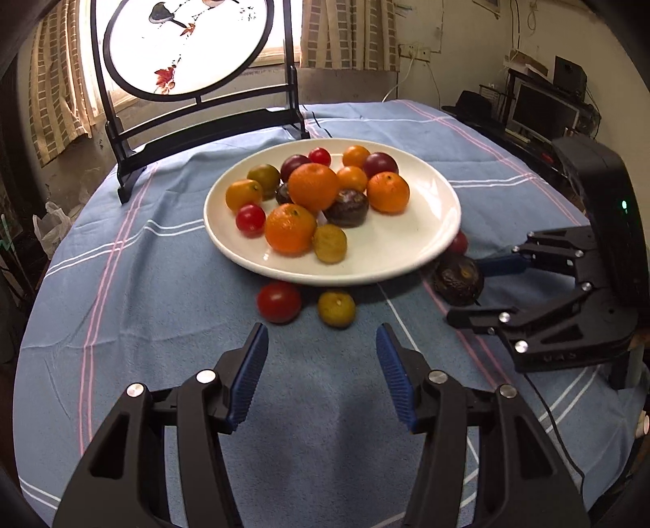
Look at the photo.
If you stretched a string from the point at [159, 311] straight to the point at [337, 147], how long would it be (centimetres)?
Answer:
29.4 centimetres
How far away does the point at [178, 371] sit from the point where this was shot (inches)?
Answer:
5.7 inches
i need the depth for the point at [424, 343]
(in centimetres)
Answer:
15.8 centimetres
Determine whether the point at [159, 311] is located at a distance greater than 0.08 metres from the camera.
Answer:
Yes
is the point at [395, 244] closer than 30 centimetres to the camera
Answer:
Yes
